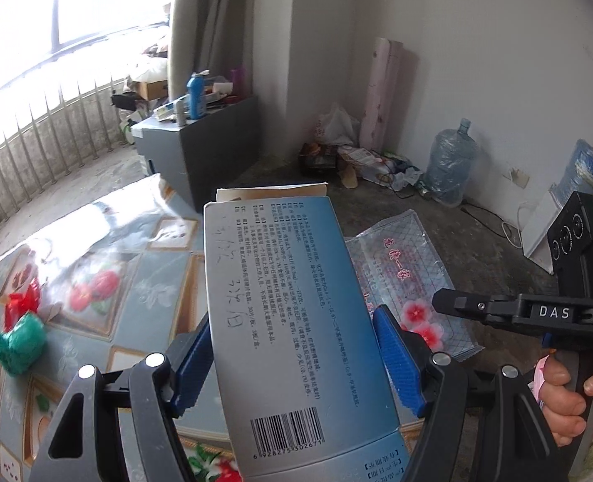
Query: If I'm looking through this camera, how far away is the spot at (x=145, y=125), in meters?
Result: 0.906
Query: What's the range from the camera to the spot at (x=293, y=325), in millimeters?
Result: 98
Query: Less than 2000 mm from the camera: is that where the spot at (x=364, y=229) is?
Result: yep
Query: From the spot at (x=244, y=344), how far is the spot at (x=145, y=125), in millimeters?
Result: 1178
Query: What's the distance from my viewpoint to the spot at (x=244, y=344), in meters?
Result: 0.091
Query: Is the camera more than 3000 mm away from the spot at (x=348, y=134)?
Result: nope
